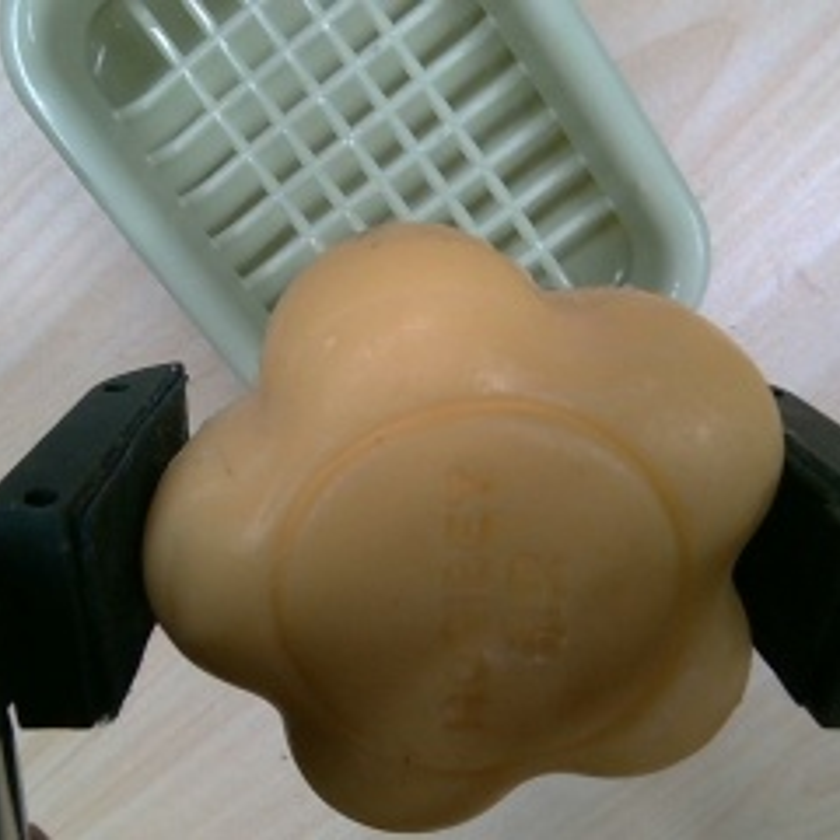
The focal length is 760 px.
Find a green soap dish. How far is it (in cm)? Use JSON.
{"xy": [264, 124], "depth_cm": 15.2}
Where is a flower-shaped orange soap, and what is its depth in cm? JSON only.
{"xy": [453, 519], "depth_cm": 7.0}
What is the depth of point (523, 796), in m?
0.20
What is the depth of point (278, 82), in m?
0.15
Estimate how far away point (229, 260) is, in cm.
15.6
